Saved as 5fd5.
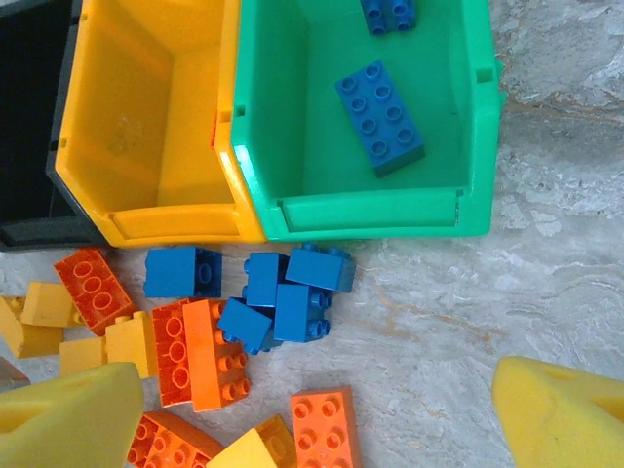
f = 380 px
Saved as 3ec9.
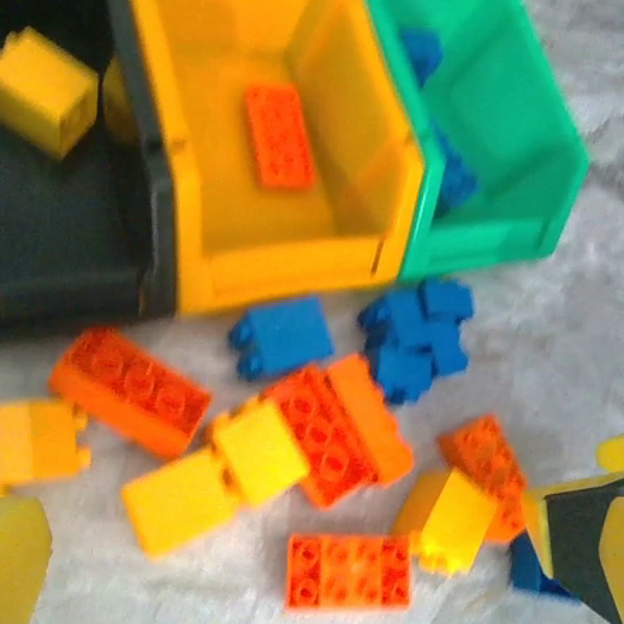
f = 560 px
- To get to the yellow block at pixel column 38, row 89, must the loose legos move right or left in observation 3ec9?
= left
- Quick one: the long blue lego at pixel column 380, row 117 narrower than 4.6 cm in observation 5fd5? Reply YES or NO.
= YES
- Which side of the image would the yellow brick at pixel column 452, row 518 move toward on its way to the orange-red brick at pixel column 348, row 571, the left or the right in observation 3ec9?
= left
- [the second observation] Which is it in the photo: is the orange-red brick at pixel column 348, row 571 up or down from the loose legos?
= down
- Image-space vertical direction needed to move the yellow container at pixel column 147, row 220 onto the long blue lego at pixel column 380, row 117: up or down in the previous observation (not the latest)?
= up
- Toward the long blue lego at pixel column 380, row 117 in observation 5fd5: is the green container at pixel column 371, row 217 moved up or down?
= up
